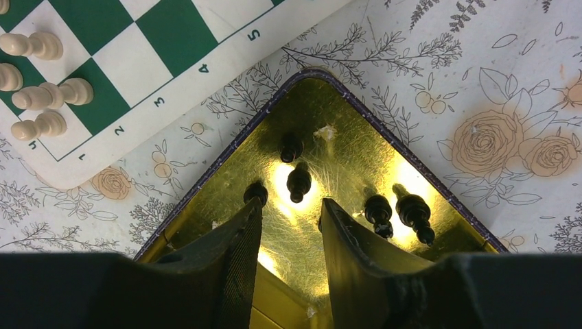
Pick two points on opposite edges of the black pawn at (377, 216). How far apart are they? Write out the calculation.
Physical size ≈ 1.6 cm
Edges: (366, 217), (391, 215)
Apparent size = √((391 - 366)² + (217 - 215)²) = 25 px
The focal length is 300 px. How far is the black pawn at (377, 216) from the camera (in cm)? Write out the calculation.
Depth = focal length × physical size / apparent size = 300 × 1.6 / 25 = 19.2 cm
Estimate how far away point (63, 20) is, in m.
0.17
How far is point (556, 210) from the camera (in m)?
0.19
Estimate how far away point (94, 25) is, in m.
0.17
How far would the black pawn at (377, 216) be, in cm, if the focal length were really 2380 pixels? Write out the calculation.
Depth = focal length × physical size / apparent size = 2380 × 1.6 / 25 = 152.3 cm
